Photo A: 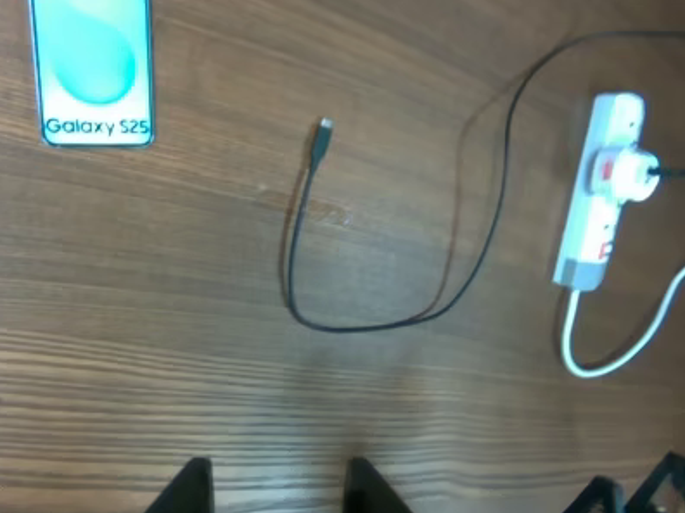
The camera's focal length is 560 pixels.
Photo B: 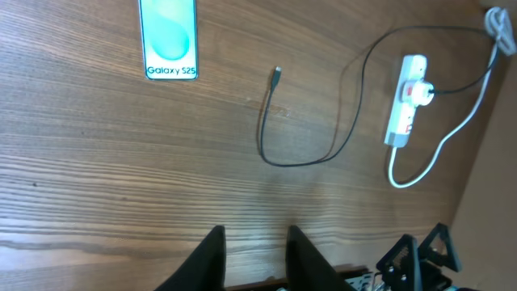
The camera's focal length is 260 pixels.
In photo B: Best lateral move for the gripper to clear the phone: right.
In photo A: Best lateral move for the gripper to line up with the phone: left.
